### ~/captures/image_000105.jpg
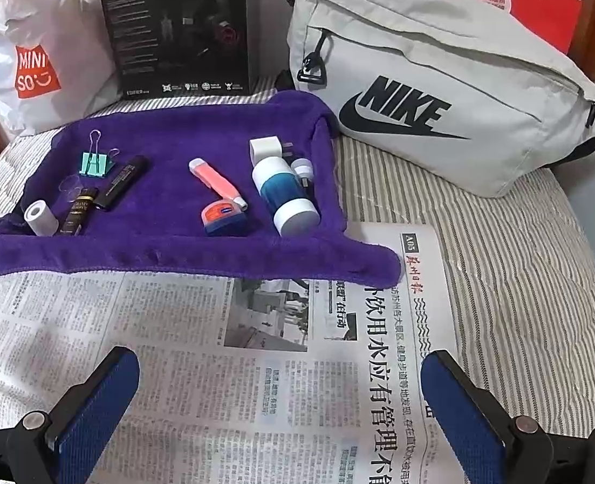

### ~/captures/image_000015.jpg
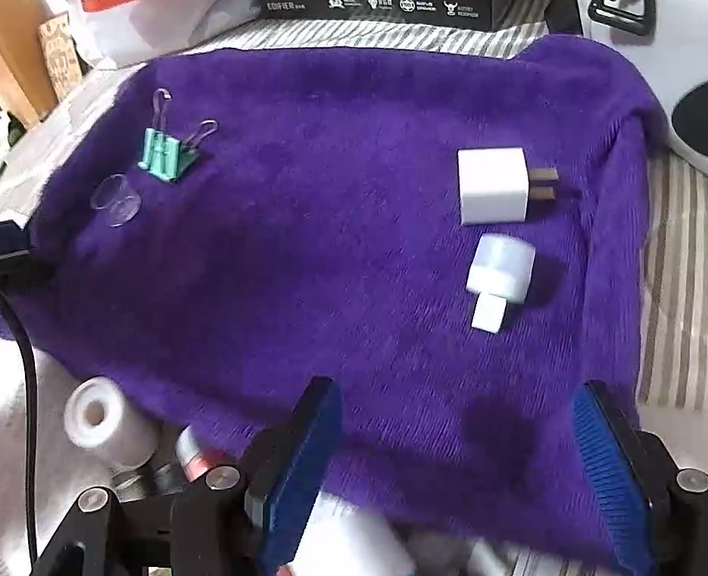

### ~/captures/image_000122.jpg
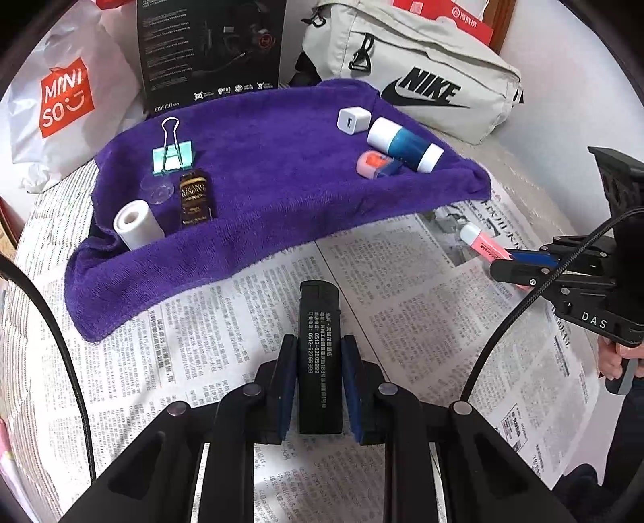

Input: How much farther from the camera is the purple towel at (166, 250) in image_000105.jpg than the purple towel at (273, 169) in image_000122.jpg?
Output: 4.0 cm
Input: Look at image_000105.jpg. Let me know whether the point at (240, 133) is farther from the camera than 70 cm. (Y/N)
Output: N
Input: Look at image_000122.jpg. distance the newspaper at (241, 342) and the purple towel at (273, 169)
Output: 14.8 cm
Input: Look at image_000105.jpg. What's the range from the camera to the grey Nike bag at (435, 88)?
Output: 28.9 cm
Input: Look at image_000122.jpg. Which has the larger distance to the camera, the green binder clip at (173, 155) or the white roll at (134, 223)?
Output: The green binder clip
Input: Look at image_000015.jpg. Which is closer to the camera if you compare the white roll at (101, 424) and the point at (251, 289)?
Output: The white roll at (101, 424)
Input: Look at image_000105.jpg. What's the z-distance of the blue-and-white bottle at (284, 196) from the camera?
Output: 26.7 cm
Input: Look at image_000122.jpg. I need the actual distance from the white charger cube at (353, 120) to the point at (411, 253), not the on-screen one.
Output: 16.9 cm
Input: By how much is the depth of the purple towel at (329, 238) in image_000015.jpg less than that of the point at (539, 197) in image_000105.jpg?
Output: 13.9 cm
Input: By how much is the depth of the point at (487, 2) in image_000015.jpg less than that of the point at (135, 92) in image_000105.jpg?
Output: 17.0 cm
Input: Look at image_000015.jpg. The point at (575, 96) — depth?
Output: 19.5 cm
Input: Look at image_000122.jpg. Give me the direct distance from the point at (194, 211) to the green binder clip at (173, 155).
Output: 8.8 cm
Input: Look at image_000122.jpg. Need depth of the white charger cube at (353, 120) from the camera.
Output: 23.2 cm
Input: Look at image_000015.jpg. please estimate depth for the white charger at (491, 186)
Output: 17.9 cm
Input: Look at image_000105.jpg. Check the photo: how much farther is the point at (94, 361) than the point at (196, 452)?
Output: 3.3 cm
